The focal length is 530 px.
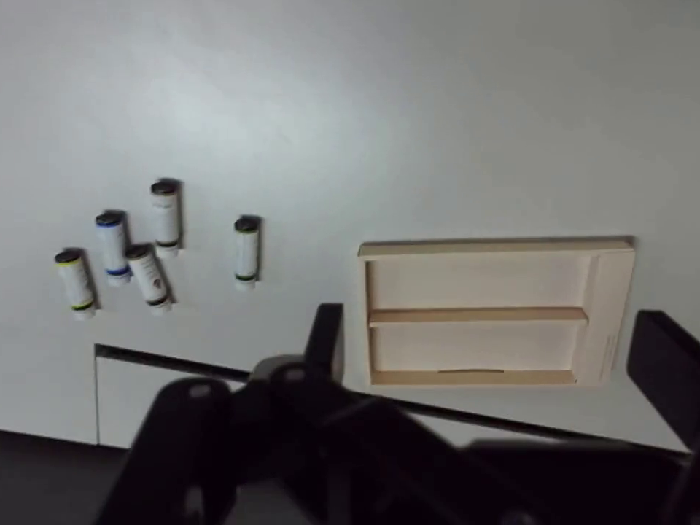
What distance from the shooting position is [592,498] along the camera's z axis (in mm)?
82

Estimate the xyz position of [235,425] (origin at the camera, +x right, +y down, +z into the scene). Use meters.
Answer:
(-0.023, 0.033, 0.111)

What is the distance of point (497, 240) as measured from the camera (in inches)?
22.07

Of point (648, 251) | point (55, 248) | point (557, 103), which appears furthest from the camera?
point (55, 248)

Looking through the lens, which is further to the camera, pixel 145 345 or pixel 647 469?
pixel 145 345

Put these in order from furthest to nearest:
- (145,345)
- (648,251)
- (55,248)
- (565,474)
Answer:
(145,345) → (55,248) → (648,251) → (565,474)

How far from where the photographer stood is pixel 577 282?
1.890 feet

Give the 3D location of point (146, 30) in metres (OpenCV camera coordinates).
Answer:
(-0.177, -0.203, 0.486)

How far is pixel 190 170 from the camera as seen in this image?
21.51 inches

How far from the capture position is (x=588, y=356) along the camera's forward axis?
602 millimetres

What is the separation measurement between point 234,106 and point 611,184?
1.237ft

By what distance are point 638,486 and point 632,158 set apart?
1.645 ft

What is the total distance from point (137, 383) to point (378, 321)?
1.050 ft

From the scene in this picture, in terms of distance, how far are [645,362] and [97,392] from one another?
2.285ft

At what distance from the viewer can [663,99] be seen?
0.479m

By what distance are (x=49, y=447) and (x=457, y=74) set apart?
0.702m

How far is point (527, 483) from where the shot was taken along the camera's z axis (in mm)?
83

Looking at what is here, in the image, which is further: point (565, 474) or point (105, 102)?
point (105, 102)

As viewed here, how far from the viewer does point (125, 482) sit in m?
0.087

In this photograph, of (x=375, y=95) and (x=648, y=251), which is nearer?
(x=375, y=95)

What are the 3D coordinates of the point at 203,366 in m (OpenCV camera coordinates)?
(-0.179, 0.128, 0.672)

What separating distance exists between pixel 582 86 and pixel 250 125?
312 millimetres

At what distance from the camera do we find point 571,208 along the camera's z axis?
1.761ft
